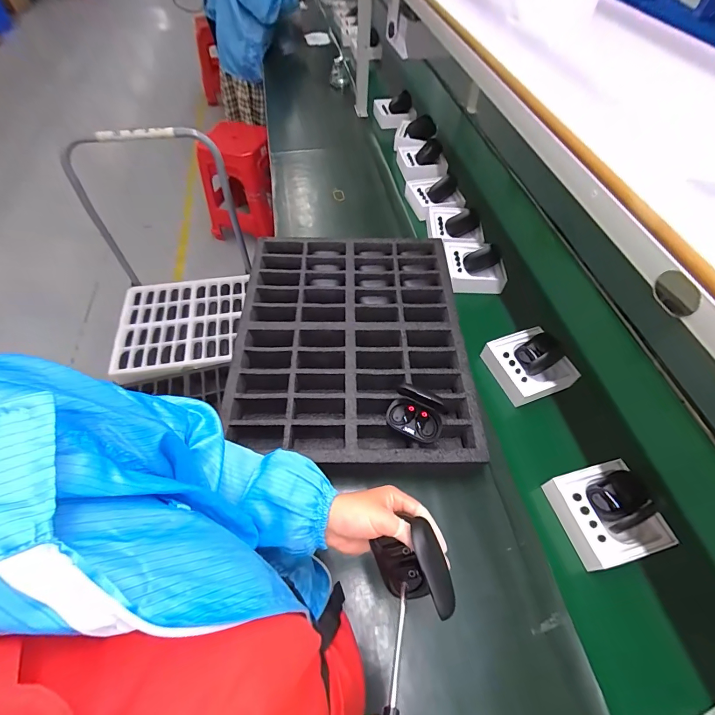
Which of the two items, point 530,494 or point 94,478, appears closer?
point 94,478

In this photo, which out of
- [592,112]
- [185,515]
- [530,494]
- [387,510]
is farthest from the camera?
[592,112]

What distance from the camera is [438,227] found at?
1014 mm

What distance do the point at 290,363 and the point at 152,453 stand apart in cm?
42.7

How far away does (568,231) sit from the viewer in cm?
113.6

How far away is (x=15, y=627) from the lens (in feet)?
0.44

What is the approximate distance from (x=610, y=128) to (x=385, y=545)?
1.05 meters

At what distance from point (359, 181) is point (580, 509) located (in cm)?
122.6

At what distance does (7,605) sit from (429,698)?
0.56 m

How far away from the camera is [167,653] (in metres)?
0.18

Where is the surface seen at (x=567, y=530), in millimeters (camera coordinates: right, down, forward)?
(330, 272, 569)

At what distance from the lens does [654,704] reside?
0.50 m

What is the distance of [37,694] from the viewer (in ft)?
0.42

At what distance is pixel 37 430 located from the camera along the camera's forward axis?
0.17 meters

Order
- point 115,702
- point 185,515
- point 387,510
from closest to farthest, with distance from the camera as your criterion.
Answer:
point 115,702, point 185,515, point 387,510

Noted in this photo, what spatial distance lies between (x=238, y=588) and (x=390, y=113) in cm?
161.9

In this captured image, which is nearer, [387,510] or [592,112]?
[387,510]

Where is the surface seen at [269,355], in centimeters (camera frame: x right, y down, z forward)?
(-16.5, -0.4, 67.6)

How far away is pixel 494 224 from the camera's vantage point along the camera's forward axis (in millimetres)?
1169

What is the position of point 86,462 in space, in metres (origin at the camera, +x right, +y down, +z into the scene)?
(-0.145, 0.056, 0.194)

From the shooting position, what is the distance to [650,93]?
791mm

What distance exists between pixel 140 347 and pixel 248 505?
1286mm

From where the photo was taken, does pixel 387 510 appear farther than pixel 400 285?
No
